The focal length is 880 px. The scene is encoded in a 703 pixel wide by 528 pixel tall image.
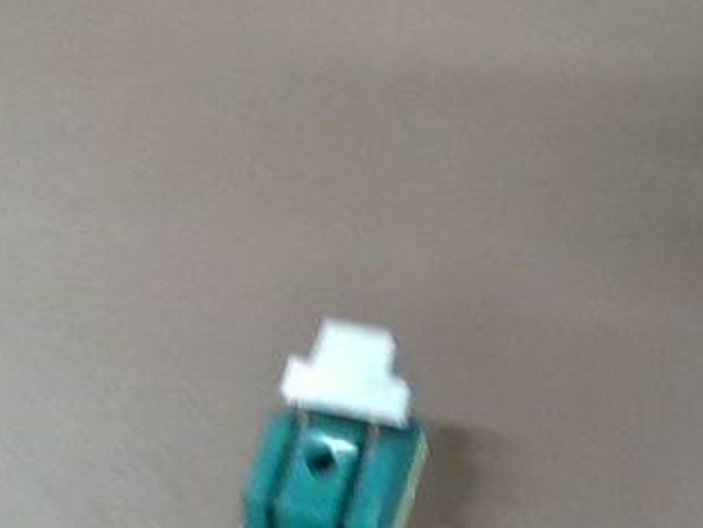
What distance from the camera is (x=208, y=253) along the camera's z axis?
1.168ft

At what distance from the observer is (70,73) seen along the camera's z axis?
419mm

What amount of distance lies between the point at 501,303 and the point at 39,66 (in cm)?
25.0

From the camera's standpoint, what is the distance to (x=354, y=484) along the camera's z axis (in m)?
0.249

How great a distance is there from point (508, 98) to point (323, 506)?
205 millimetres

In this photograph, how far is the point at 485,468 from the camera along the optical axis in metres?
0.295

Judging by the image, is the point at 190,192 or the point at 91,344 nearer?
the point at 91,344

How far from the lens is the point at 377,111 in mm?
383

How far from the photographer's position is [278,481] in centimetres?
25.2

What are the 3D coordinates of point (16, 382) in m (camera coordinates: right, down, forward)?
(-0.132, 0.046, 0.336)

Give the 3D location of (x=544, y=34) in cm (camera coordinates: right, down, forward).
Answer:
(8.2, -9.6, 39.3)

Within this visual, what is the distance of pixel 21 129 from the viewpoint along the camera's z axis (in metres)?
0.405

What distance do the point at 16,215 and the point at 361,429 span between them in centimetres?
20.5

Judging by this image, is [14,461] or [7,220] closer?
[14,461]

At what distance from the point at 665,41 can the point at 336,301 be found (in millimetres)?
178

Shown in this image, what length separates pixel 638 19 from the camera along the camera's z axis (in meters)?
0.391

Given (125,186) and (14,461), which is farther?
(125,186)
